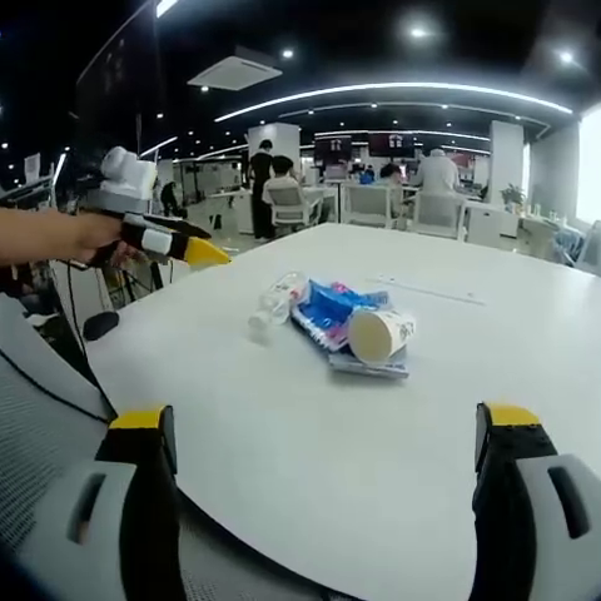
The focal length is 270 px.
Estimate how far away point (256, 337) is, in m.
0.431
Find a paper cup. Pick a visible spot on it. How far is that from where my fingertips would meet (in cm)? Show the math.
Where the fingertips would meet: pixel (344, 403), depth ≈ 12.8 cm
Paper cup: pixel (377, 332), depth ≈ 32.0 cm
Forward = object depth - fingertip depth = 32.0 - 12.8 = 19.2 cm
Right of the fingertips ≈ 5.6 cm
Down from the fingertips ≈ -0.9 cm
Total distance = √(forward² + right² + down²) = √(19.2² + 5.6² + (-0.9)²) = 20.0 cm
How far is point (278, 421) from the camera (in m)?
0.275
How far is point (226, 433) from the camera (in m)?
0.254
